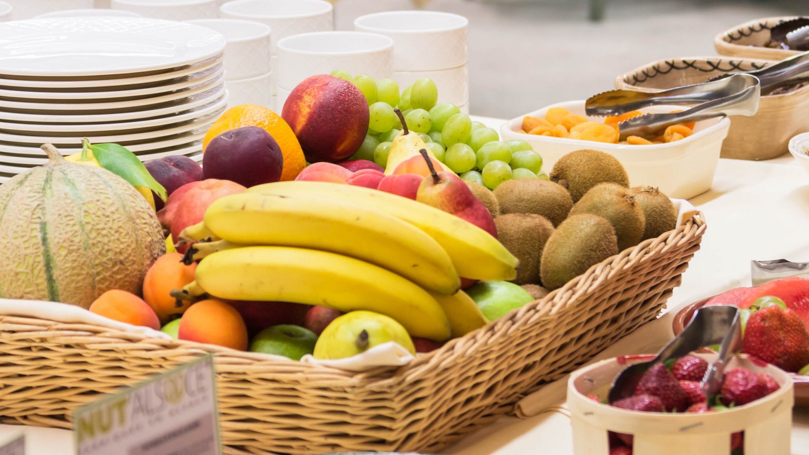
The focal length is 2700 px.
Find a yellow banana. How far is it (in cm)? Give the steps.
Pixel: (425, 217)
Edge pixels: (256, 187), (515, 264)
Apparent span = sqrt((515 - 256)^2 + (264 - 187)^2) = 270 px
Actual span ≈ 19.1 cm
Distance from the camera = focal length * actual span / apparent span = 2700 * 19.1 / 270 = 191.0 cm
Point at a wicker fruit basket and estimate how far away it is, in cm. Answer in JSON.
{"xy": [315, 390], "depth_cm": 178.9}
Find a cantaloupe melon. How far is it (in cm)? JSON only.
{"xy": [62, 235], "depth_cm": 191.7}
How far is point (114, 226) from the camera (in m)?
1.935
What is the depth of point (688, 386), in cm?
178.5
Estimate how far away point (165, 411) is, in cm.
156.2
